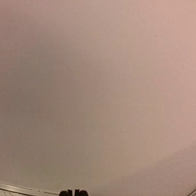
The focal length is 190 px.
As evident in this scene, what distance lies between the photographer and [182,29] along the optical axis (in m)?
0.386

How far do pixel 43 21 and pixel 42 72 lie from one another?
0.107 metres

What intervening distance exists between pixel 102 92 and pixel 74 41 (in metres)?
0.136

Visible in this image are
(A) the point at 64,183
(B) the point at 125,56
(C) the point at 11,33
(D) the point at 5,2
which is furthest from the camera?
(A) the point at 64,183

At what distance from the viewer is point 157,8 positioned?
13.83 inches

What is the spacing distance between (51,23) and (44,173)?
17.69 inches

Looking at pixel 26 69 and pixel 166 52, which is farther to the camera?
pixel 166 52

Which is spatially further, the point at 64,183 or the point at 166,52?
the point at 64,183

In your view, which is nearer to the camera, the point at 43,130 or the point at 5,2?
the point at 5,2

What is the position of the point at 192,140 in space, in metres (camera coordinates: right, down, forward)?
(0.340, 0.145, 0.618)

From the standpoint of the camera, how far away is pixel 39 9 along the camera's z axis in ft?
1.022

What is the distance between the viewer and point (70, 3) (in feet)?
1.041

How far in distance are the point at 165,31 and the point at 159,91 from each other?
0.149 metres

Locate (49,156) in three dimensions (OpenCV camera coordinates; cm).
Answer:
(-13.7, 16.7, 51.8)

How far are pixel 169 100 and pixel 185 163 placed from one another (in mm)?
371

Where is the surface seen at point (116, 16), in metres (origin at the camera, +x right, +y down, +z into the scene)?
(0.038, -0.157, 0.347)

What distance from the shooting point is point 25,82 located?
384 mm

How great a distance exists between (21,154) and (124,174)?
36.5 centimetres

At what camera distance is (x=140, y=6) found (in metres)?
0.344

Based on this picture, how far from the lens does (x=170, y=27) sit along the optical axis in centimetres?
38.0

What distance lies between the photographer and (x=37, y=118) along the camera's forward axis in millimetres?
439

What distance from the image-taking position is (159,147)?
595 millimetres

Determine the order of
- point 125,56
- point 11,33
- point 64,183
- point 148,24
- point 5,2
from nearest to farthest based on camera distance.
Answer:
point 5,2 < point 11,33 < point 148,24 < point 125,56 < point 64,183
